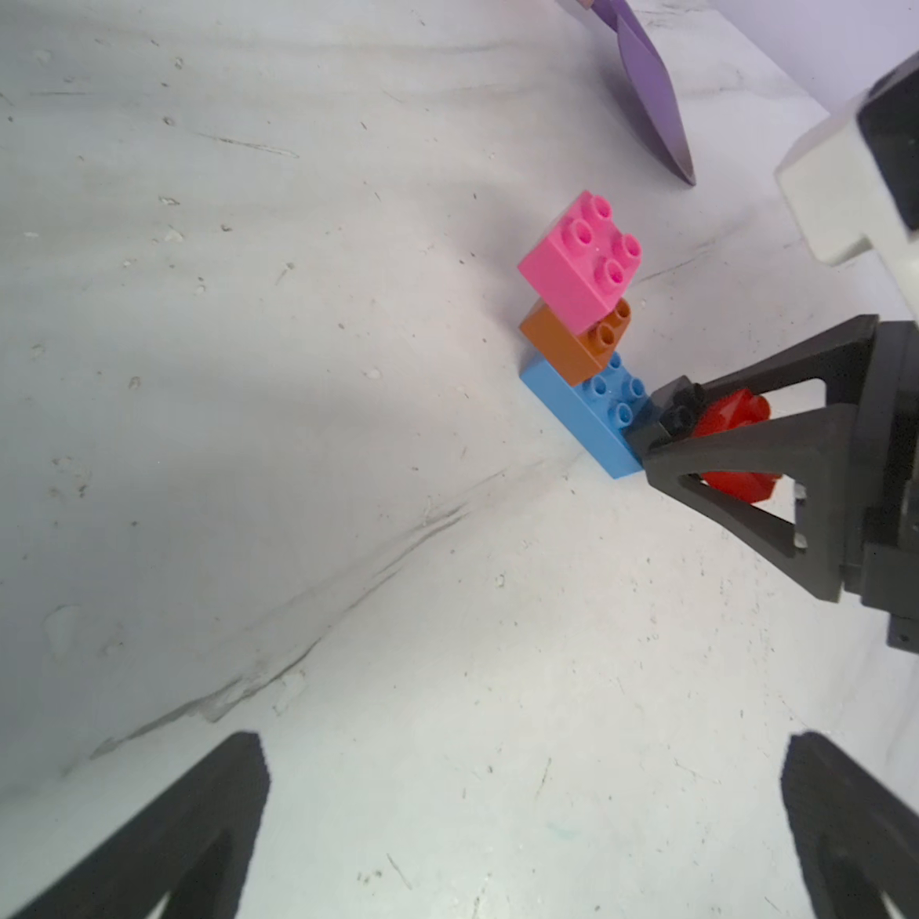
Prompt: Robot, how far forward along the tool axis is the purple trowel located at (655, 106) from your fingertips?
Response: Approx. 280 millimeters.

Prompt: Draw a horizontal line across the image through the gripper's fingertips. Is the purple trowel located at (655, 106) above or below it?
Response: Above.

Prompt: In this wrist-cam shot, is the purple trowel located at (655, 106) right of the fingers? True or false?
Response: True.

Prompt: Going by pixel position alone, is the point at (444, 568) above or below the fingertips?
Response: Above.

